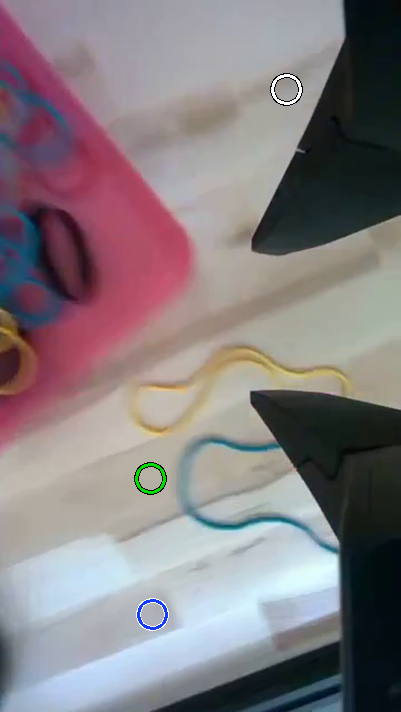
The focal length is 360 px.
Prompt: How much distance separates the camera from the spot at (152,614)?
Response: 0.251 metres

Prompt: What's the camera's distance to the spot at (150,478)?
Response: 0.237 metres

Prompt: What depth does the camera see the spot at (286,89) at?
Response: 0.203 metres

